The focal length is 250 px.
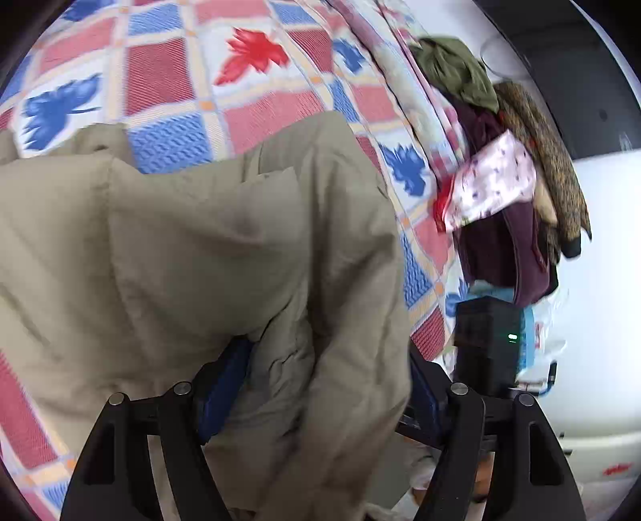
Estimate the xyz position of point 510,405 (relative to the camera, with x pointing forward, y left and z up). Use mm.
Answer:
(62, -70, -49)

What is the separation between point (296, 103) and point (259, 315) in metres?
0.284

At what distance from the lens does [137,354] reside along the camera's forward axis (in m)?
0.099

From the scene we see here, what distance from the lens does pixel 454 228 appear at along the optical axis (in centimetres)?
41.5

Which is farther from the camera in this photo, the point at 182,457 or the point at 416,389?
the point at 416,389

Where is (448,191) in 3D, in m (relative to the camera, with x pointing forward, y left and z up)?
(0.386, -0.226, 0.148)

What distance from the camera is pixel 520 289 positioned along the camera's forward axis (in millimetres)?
398

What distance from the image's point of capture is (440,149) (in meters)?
0.427

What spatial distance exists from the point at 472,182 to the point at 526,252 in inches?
7.74

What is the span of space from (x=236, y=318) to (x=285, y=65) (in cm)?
37.4

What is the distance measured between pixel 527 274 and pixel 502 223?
4.97 inches

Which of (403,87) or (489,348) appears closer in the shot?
(489,348)

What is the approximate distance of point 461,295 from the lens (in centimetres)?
44.2

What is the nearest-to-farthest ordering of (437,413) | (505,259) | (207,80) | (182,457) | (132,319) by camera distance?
(182,457) < (437,413) < (132,319) < (207,80) < (505,259)

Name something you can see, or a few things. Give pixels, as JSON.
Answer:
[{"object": "beige coat", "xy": [192, 240]}, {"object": "quilt", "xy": [168, 80]}]

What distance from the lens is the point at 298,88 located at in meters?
0.273

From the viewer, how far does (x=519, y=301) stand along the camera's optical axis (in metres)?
0.404

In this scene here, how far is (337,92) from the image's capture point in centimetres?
32.3
